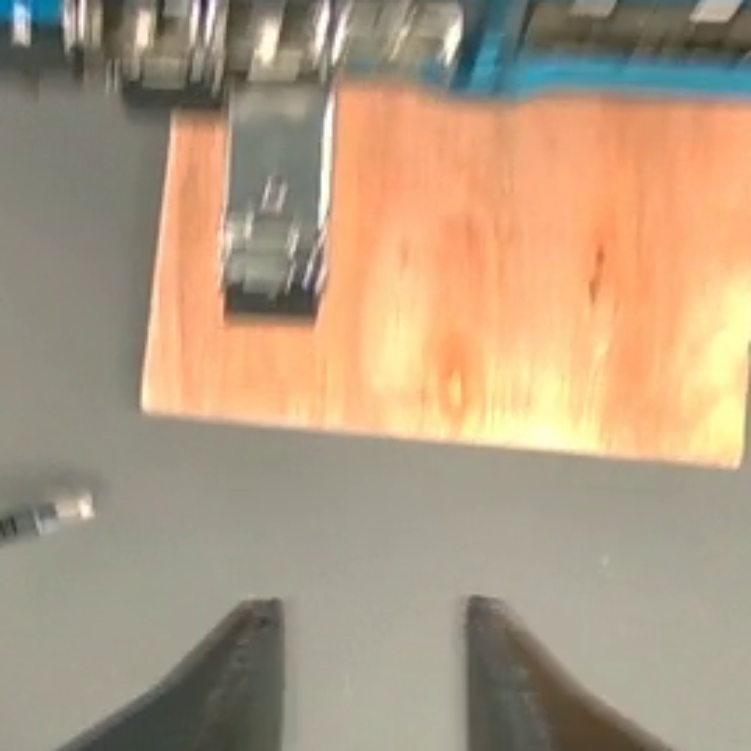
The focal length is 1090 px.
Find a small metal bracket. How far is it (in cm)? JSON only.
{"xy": [277, 127], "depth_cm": 13.8}
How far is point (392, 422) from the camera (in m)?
0.402
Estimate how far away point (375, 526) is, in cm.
40.9
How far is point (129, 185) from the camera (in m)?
0.415
